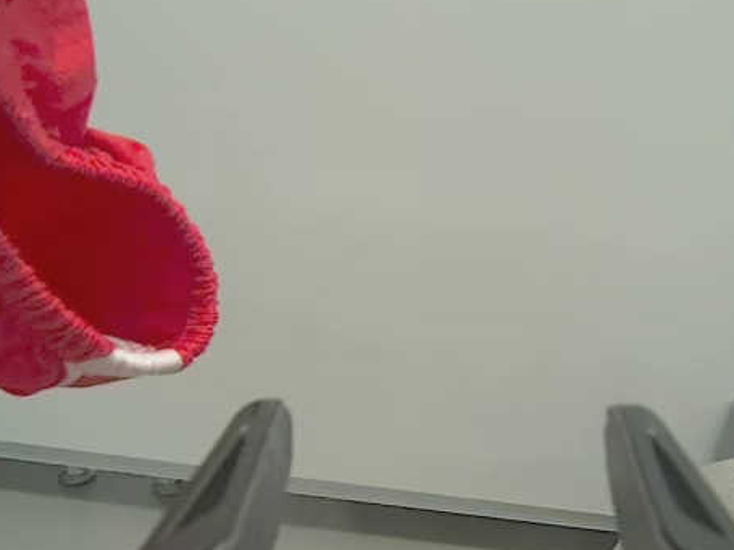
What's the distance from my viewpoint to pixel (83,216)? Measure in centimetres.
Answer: 20.7 centimetres
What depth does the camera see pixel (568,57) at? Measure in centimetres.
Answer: 61.3 centimetres
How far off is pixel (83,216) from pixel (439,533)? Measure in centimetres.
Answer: 71.3 centimetres
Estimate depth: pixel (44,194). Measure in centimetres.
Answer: 20.0 centimetres
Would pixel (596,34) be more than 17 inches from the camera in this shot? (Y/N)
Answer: Y
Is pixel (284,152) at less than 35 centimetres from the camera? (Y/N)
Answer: N
